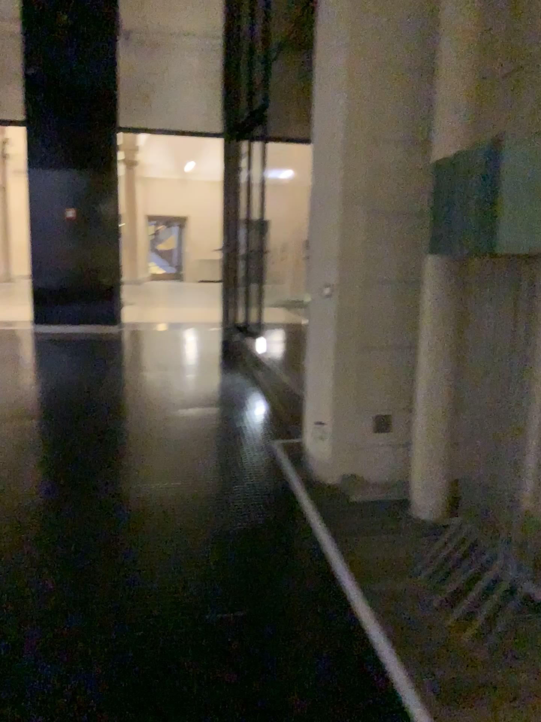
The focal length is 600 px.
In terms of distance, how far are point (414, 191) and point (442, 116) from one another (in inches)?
23.7

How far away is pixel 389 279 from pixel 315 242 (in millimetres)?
491

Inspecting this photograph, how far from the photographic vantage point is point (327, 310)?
359 cm

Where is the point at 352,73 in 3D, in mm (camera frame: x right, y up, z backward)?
(471, 1590, -3414)

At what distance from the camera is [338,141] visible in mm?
3455

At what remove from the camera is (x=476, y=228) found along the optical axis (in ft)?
7.32

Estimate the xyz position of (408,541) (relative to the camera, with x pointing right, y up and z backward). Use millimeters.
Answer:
(684, -925, -2949)

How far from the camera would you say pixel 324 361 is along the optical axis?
3.65m

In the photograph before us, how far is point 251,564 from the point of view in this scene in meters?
2.54

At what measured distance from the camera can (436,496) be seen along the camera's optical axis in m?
3.18

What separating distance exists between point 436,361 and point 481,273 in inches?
18.8

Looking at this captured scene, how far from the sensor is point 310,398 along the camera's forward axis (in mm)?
3766

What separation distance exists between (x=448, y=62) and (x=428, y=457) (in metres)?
2.24

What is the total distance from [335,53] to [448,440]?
2.23 metres

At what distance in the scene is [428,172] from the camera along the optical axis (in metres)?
3.15

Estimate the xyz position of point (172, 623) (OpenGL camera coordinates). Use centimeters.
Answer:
(-34, -94, -210)

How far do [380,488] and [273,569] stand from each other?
1449 mm

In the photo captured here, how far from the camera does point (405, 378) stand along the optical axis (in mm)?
3625
